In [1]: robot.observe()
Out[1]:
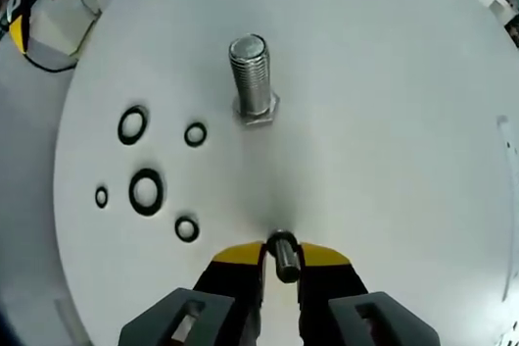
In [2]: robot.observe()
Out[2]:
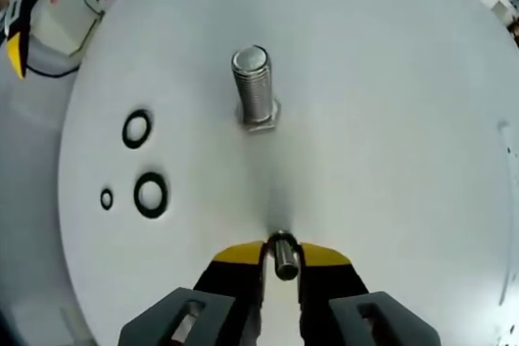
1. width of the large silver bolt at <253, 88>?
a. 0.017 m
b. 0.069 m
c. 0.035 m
a. 0.017 m
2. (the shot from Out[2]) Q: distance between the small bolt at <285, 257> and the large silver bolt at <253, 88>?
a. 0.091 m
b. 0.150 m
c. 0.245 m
a. 0.091 m
